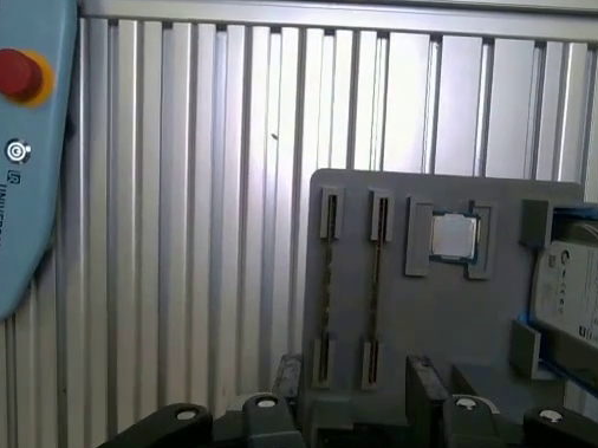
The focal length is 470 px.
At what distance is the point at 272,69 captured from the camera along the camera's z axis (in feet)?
1.142

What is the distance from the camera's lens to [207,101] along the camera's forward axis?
0.351m

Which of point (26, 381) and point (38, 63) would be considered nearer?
point (38, 63)

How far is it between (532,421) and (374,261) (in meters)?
0.240

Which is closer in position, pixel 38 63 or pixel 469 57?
pixel 38 63

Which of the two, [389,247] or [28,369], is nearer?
[389,247]

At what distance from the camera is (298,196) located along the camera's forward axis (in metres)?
0.353

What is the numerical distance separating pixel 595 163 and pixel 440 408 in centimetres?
31.3

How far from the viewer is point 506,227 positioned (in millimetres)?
342

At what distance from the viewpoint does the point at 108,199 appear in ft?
1.179

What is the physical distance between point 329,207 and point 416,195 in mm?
65

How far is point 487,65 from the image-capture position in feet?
1.123

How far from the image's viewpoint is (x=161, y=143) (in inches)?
13.95

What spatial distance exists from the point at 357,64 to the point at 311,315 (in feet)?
0.621

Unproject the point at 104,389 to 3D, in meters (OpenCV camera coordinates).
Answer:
(-0.152, 0.130, 0.368)

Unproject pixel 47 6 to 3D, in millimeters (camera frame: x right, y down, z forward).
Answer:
(-165, -143, 317)

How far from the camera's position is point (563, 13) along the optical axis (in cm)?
33.7

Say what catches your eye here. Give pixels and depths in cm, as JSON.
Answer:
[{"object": "ram", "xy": [376, 289], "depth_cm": 34.4}]
